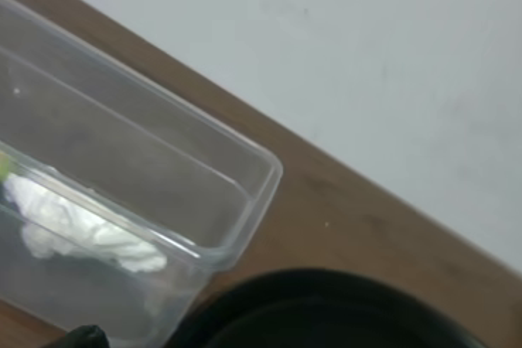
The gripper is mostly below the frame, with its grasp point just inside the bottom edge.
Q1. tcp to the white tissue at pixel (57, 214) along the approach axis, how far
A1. For the fingertips to be even with the white tissue at pixel (57, 214), the arm must advance 0.160 meters.

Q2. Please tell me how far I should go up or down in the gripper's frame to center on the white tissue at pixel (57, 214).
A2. The gripper's vertical error to the white tissue at pixel (57, 214), expressed in its own frame, is 0.060 meters down.

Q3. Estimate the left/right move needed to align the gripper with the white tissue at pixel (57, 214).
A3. Laterally, the white tissue at pixel (57, 214) lies away from the gripper tips by 0.157 meters to the left.

